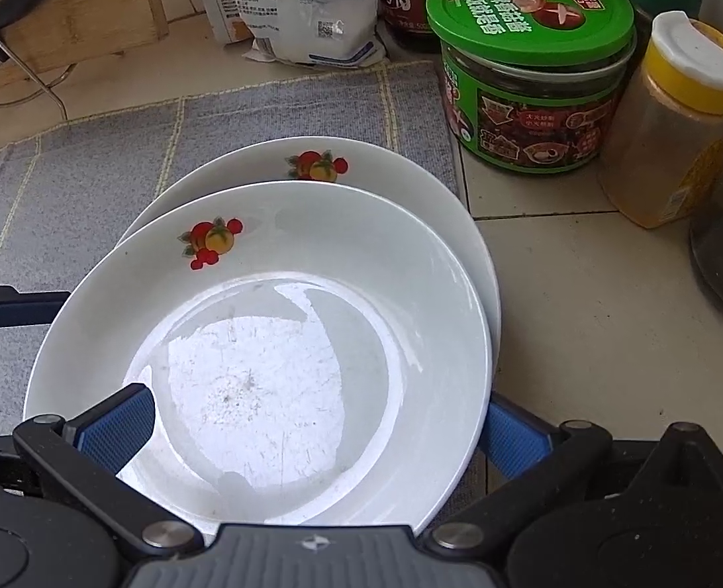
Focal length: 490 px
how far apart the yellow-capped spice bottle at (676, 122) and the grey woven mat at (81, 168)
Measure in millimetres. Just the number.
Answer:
369
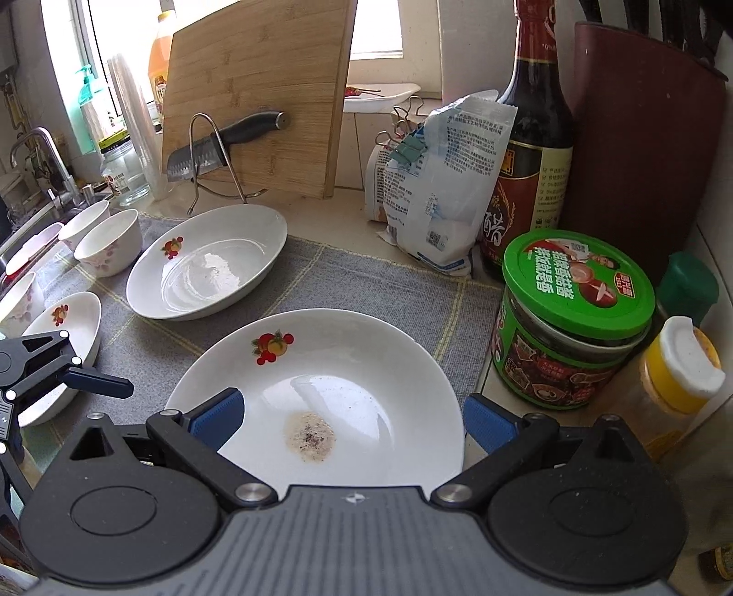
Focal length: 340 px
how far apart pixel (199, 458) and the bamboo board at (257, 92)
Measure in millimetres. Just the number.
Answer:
372
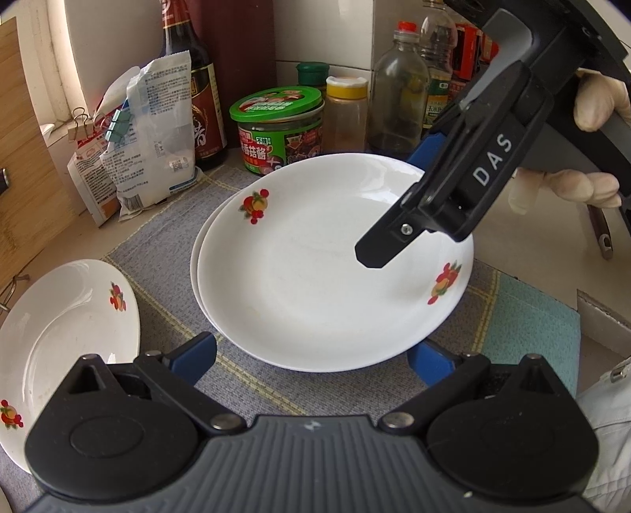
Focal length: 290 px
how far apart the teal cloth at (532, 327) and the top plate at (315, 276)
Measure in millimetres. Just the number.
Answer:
177
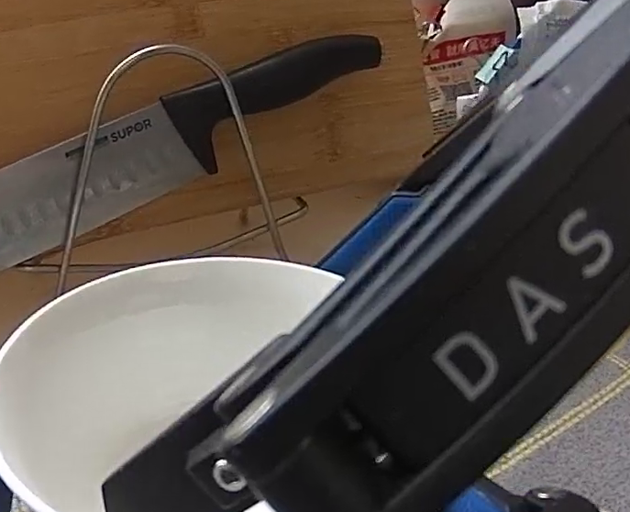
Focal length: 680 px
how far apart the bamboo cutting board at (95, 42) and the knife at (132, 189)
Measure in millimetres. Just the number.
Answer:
79
